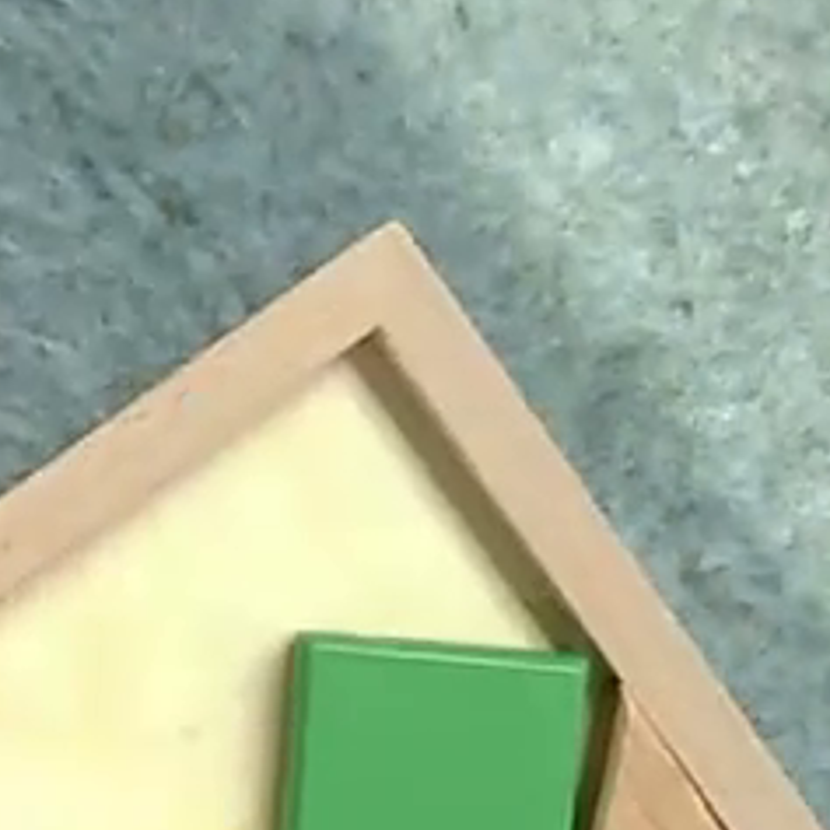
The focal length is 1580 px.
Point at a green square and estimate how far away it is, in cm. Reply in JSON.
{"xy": [436, 758], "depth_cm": 18.8}
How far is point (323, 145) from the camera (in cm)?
19.0
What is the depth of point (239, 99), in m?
0.188
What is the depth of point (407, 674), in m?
0.186
